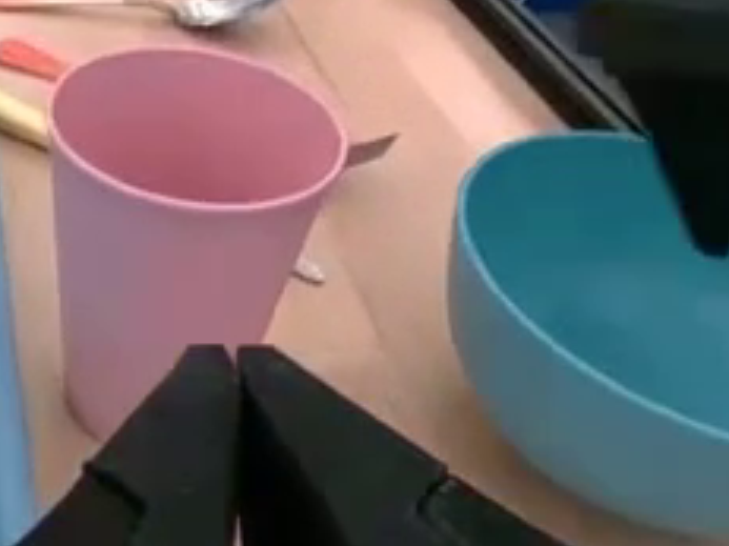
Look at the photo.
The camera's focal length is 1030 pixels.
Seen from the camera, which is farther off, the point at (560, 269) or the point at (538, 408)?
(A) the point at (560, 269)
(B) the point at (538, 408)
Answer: (A) the point at (560, 269)
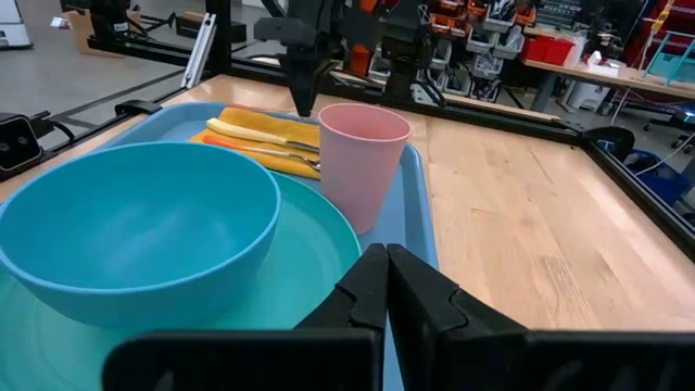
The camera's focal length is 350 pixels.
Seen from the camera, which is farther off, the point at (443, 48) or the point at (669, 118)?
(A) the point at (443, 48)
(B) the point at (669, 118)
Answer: (B) the point at (669, 118)
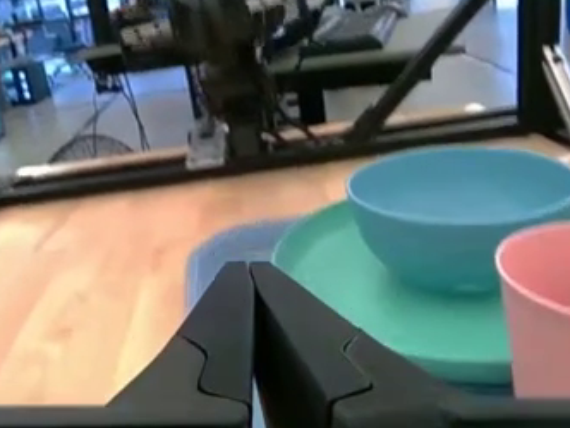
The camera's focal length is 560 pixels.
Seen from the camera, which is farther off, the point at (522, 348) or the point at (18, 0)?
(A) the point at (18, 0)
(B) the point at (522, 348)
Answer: (A) the point at (18, 0)
